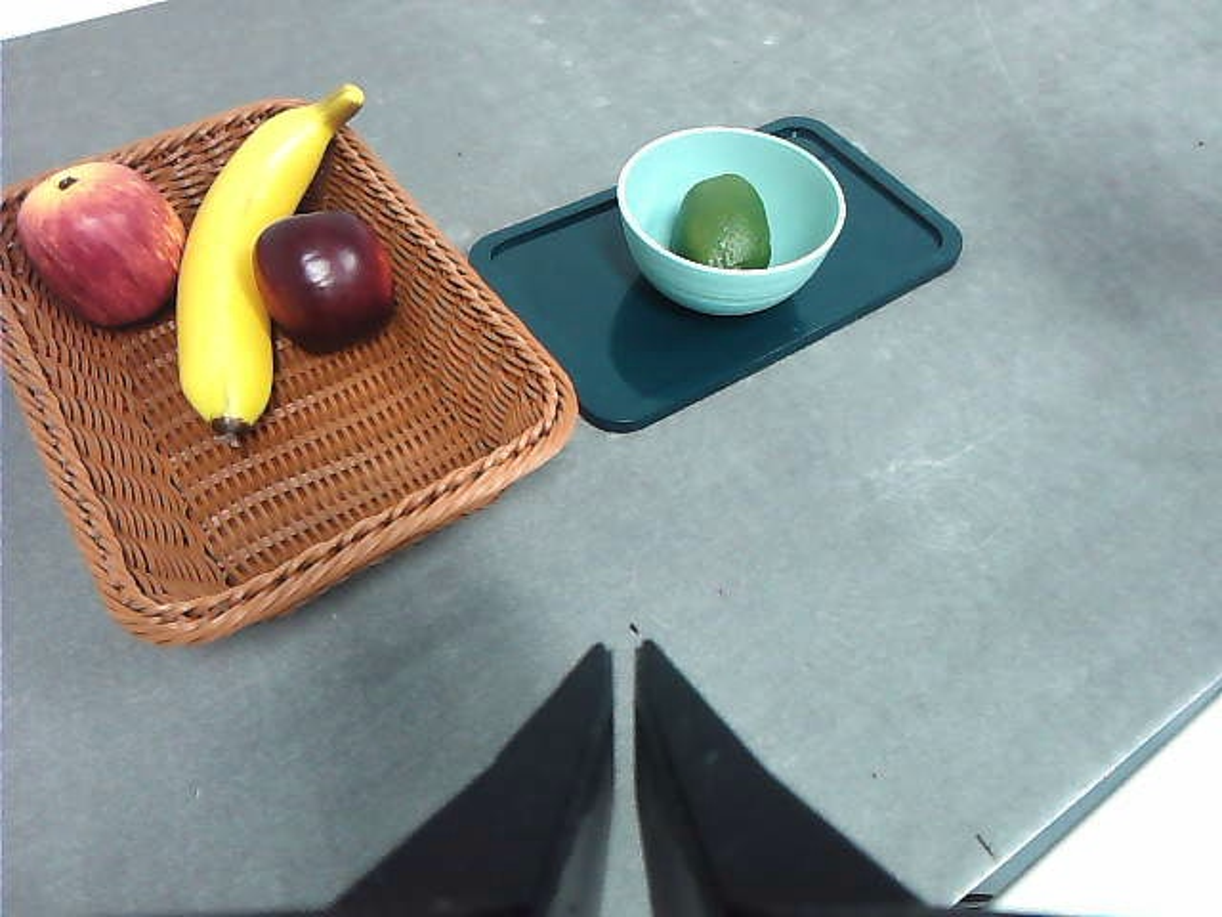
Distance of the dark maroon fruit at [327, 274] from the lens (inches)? 16.0 inches from the camera.
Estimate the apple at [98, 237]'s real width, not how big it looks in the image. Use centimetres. 6.7 centimetres
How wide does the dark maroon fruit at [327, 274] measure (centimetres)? 6.3 centimetres
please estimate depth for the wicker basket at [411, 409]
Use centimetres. 43.0 centimetres or so.
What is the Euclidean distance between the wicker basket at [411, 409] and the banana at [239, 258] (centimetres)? That's roughly 11.0 centimetres.
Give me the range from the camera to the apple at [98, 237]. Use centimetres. The depth is 40.4 centimetres.
